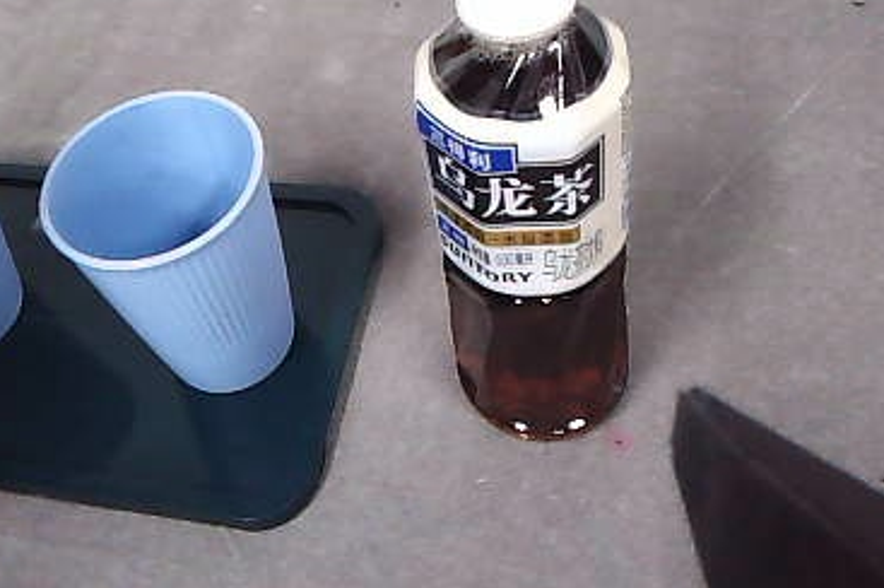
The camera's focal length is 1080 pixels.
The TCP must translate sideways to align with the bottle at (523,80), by 55 mm to the right.
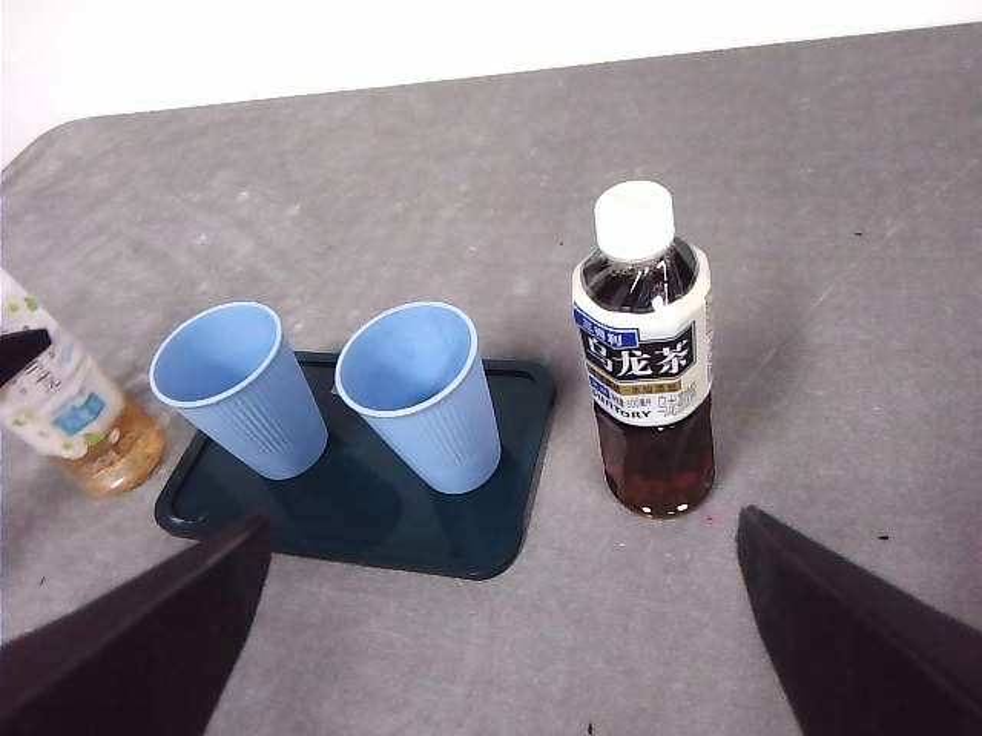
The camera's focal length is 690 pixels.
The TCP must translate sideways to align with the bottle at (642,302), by 55 mm to the right.
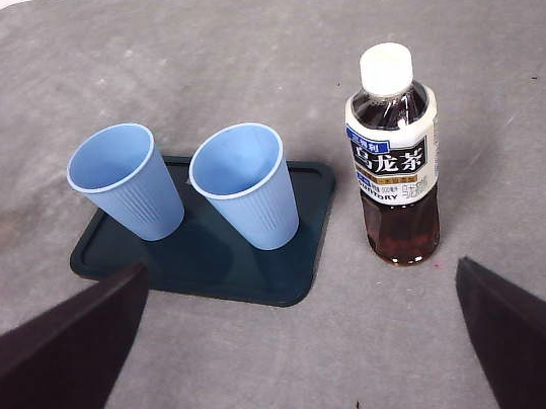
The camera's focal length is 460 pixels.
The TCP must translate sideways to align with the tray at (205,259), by 95 mm to the left.
